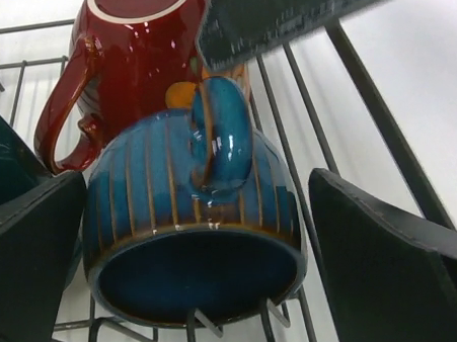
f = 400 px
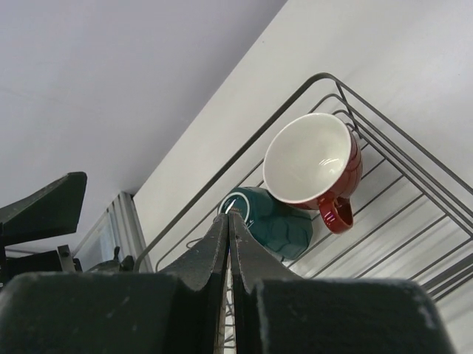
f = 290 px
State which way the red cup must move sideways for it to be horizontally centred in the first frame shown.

Right

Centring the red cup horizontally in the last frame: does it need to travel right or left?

Left

